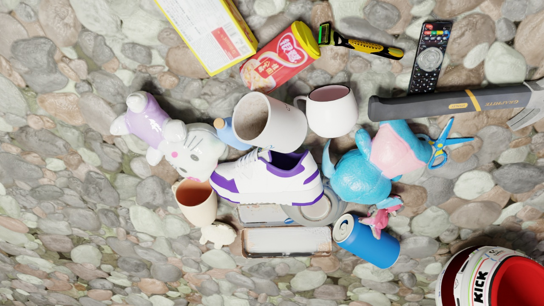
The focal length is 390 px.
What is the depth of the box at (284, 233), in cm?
90.4
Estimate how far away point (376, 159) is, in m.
0.690
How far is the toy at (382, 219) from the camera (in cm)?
84.8
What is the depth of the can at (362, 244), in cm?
88.6
